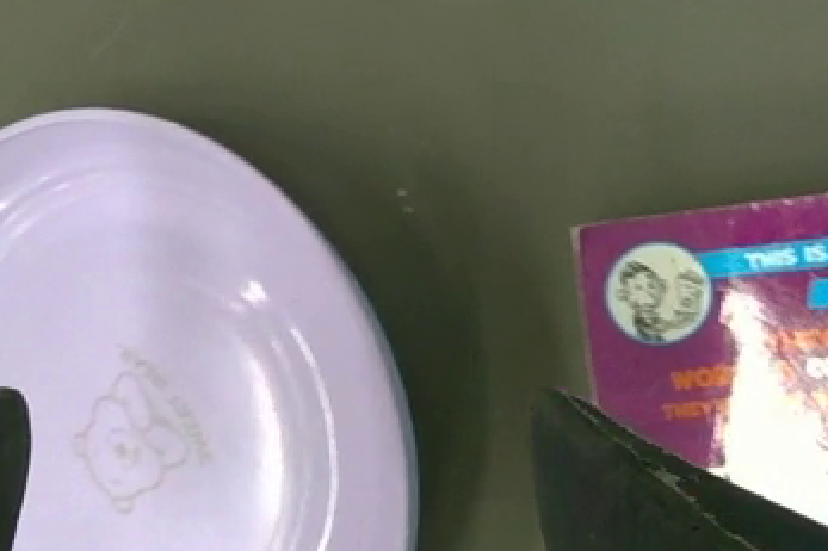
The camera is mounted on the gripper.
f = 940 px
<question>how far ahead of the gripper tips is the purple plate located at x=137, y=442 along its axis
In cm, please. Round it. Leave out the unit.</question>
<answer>7</answer>
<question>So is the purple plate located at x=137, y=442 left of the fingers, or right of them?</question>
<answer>left</answer>
